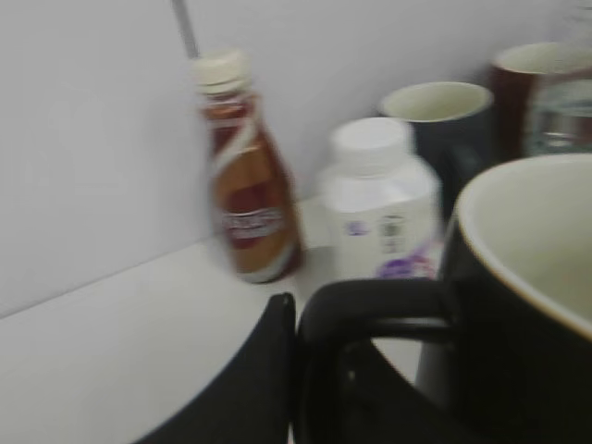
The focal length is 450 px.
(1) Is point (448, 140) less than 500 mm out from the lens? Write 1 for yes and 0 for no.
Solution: 1
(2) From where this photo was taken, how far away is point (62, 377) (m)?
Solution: Its depth is about 0.299 m.
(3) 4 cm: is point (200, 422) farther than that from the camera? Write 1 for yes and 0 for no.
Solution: 1
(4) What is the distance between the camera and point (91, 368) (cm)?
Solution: 30.1 cm.
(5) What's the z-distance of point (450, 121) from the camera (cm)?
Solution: I'd say 31.3 cm.
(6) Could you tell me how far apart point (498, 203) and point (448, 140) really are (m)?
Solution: ~0.221 m
